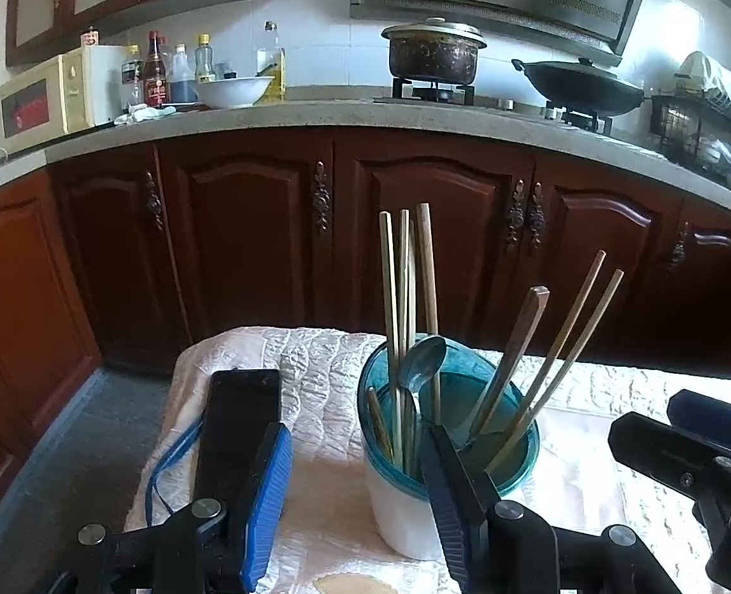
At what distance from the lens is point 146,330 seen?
3.324ft

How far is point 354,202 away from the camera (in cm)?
78.9

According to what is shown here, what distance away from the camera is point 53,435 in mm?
843

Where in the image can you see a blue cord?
(169,463)

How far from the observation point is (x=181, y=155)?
75.7 cm

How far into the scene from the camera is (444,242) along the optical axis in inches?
32.08

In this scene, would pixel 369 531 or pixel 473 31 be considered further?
pixel 473 31

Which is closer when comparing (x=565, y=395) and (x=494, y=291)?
(x=565, y=395)

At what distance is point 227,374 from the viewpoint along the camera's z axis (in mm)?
384

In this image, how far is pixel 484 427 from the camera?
0.250 m

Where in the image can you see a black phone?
[239,431]

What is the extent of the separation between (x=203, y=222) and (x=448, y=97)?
0.675 metres

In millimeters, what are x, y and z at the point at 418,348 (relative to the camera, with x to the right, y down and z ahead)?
(34, 33, 248)

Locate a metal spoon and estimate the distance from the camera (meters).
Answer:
[422,364], 0.254 meters

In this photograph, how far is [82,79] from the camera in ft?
2.671

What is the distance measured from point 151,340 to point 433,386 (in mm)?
1014

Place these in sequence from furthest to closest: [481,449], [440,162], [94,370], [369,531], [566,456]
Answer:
[94,370], [440,162], [566,456], [369,531], [481,449]

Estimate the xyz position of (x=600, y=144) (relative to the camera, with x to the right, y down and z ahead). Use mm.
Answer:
(466, -320, 643)

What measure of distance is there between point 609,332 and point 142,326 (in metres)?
1.279

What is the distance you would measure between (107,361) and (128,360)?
0.107 meters

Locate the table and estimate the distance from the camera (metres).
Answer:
(615, 386), 0.366 metres
